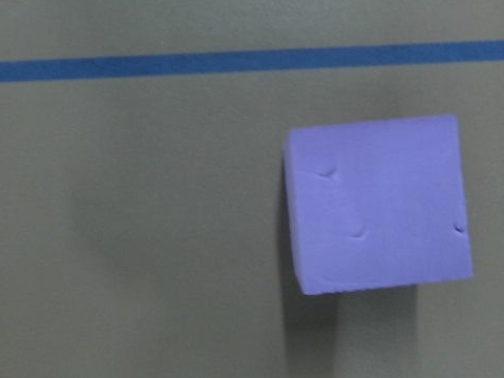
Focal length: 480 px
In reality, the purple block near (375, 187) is 6.0 centimetres wide.
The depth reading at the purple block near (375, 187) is 16.6 centimetres.
